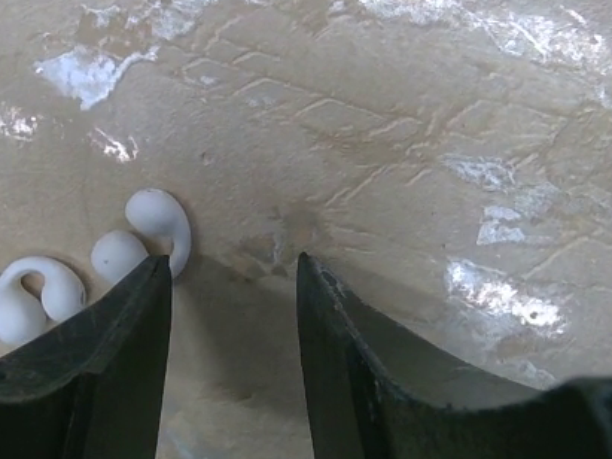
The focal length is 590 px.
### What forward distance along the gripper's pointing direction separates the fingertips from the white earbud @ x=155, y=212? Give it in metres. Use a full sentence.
For the fingertips to be even with the white earbud @ x=155, y=212, the arm must advance 0.016 metres.

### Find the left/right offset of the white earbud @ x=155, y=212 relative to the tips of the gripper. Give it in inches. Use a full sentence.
The lateral shift required before the jaws line up with the white earbud @ x=155, y=212 is 0.8 inches left.

